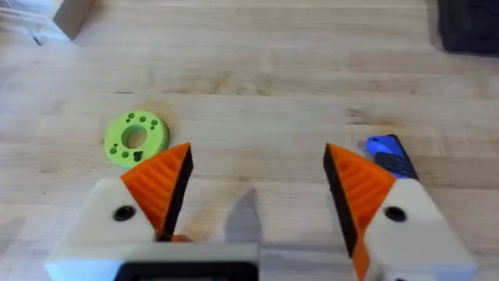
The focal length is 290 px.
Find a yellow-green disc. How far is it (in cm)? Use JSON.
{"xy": [137, 120], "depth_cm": 42.6}
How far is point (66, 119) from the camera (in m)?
0.45
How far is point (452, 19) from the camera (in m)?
0.45
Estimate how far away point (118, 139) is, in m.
0.41
